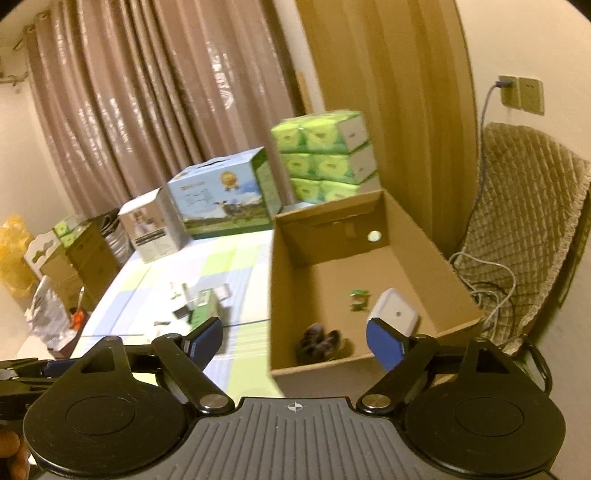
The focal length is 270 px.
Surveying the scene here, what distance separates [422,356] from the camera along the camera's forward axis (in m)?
0.076

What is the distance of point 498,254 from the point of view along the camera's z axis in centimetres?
65.4

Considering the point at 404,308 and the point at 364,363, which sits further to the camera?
the point at 404,308

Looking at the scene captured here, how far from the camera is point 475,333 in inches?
8.69

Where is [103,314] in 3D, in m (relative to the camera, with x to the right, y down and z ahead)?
(-0.529, 0.161, 0.620)

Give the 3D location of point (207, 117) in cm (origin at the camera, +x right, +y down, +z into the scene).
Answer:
(-50.4, -80.0, 139.9)

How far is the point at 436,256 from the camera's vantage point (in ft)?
1.021

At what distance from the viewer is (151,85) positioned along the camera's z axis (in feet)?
4.018

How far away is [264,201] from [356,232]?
0.278 m

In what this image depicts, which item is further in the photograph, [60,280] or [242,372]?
[60,280]

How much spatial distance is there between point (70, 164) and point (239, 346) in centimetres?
205.5

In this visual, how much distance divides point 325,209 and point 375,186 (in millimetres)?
253

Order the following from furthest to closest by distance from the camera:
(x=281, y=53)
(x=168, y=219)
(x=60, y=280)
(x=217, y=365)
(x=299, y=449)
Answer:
(x=281, y=53), (x=60, y=280), (x=168, y=219), (x=217, y=365), (x=299, y=449)

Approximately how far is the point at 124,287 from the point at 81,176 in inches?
59.70

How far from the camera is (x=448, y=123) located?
0.699 m

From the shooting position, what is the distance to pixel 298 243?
538 mm

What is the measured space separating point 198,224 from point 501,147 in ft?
2.947

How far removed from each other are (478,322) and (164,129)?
1708mm

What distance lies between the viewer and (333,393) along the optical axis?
25.6 cm

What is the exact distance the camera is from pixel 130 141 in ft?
4.626

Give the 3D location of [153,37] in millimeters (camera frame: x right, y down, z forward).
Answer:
(-810, -1245, 1046)

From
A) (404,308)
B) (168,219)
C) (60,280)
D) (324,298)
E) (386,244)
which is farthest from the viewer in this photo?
(60,280)

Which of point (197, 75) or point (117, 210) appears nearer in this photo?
point (197, 75)
